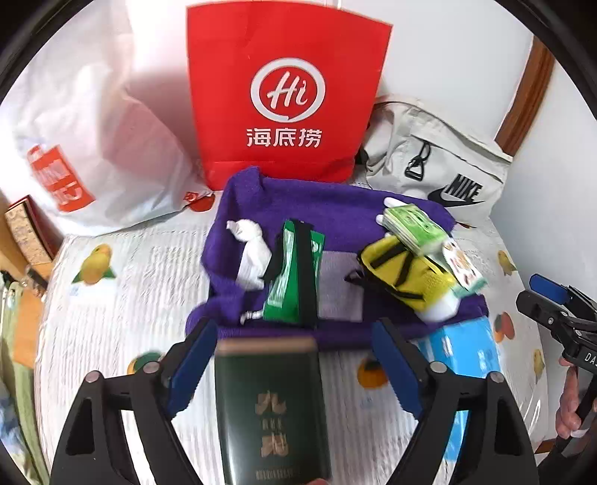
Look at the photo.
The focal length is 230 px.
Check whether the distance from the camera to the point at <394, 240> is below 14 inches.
yes
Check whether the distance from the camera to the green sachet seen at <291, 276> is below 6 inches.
no
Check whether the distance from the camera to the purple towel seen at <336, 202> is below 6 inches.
no
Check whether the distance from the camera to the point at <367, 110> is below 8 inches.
no
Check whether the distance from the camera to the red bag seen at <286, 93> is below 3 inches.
no
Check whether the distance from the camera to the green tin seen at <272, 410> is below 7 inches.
yes
